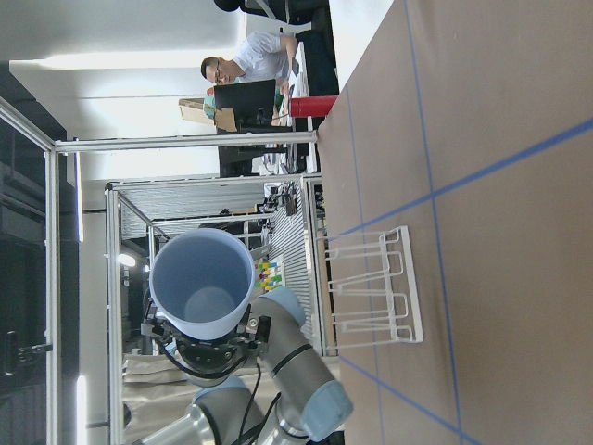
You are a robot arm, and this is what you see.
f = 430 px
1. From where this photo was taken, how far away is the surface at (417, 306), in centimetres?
Approx. 85.2 centimetres.
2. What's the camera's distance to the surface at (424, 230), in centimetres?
Approx. 80.5 centimetres.
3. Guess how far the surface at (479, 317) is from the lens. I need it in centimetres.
Approx. 64.8 centimetres.
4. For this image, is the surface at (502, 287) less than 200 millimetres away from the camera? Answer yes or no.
No.
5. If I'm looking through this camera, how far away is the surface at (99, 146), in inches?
Approx. 57.0 inches.
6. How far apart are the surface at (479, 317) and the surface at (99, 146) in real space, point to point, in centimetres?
Approx. 130.2 centimetres.
